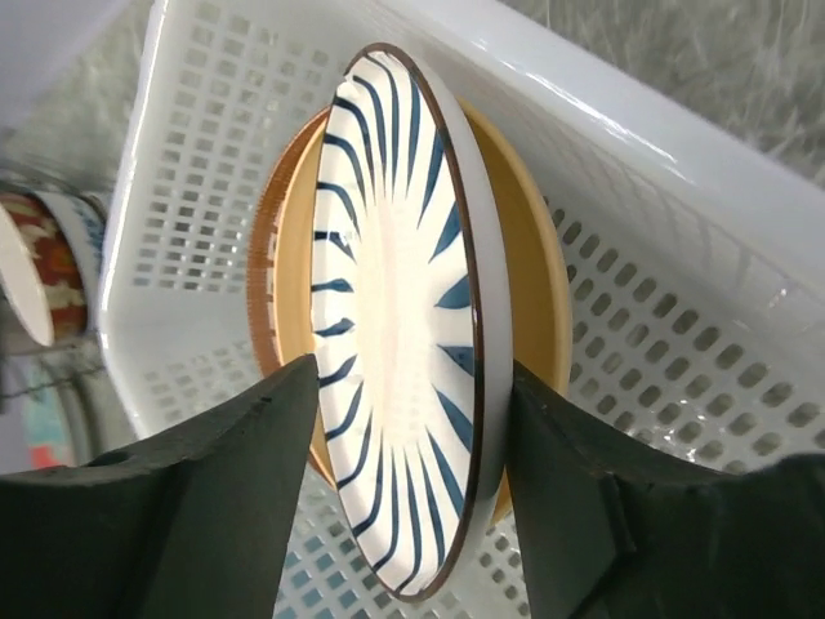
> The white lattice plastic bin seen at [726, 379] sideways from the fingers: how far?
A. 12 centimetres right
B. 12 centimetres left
A. 12 centimetres right
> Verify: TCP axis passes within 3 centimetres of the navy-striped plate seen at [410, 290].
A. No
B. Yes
B. Yes
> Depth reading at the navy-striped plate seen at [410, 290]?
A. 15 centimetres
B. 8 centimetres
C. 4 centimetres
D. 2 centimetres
A. 15 centimetres
